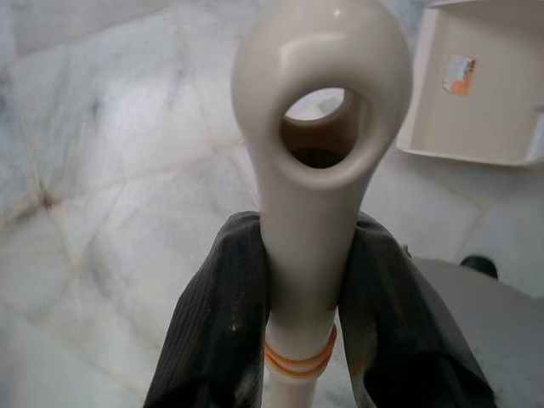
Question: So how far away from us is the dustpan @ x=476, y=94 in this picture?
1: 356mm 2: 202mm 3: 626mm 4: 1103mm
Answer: 3

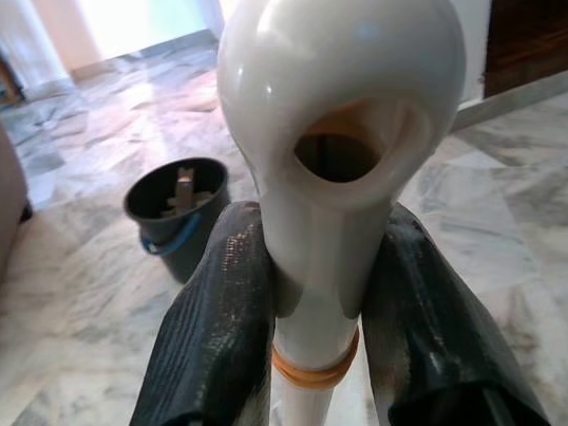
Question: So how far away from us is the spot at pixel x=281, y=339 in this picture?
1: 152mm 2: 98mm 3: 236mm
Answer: 2

